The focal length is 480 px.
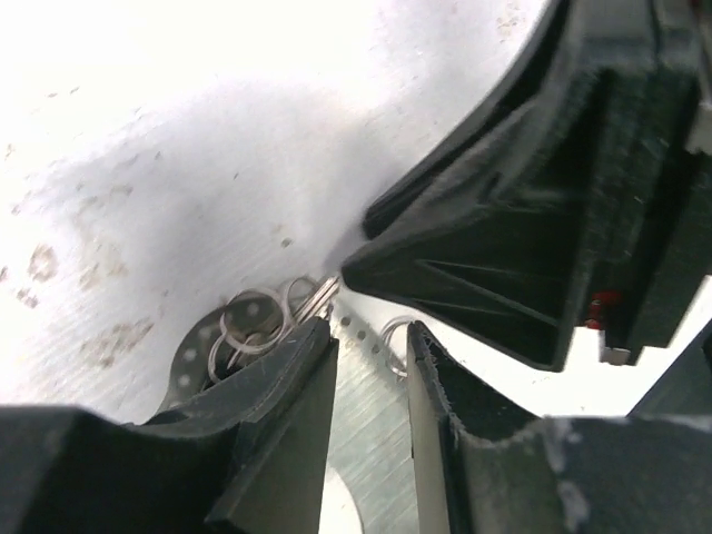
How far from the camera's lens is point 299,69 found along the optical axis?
174 millimetres

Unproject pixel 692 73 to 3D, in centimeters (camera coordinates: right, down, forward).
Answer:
(5.3, -3.1, 7.3)

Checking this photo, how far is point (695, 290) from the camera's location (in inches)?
4.18

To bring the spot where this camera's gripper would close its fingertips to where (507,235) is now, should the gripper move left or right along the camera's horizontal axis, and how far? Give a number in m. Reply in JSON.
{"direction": "right", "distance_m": 0.038}

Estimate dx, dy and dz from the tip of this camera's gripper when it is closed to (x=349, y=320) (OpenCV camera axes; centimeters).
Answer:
(-0.6, 0.3, 5.0)

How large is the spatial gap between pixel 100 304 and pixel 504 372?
18.6 centimetres

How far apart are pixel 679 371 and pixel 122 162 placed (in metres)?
0.366

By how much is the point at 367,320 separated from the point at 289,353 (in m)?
0.095

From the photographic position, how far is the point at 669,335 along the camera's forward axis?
0.119 metres

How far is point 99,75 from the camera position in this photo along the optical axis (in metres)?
0.148

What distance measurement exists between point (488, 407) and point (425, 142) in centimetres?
14.6

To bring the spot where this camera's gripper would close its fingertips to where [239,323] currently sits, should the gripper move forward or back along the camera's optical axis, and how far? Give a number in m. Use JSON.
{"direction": "forward", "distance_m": 0.028}

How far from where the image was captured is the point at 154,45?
0.502 feet

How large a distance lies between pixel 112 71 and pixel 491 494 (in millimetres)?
159

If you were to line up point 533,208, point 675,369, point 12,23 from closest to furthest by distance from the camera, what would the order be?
point 533,208 < point 12,23 < point 675,369

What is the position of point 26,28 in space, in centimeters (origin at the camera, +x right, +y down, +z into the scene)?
(-9.1, -6.6, 13.8)

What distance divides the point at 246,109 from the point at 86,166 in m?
0.053

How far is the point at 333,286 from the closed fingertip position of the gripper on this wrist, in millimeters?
47

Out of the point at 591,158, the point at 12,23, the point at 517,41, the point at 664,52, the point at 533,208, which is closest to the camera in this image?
the point at 664,52

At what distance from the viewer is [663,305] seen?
113 mm

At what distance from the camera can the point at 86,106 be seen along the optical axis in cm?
14.7

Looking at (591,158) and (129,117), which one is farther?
(129,117)

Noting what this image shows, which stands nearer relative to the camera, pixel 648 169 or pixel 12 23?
pixel 648 169

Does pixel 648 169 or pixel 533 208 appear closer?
pixel 648 169

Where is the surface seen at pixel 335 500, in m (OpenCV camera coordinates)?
(-0.009, 0.102, 0.209)

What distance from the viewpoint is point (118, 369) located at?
0.162 meters

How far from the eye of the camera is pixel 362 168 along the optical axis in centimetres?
19.1
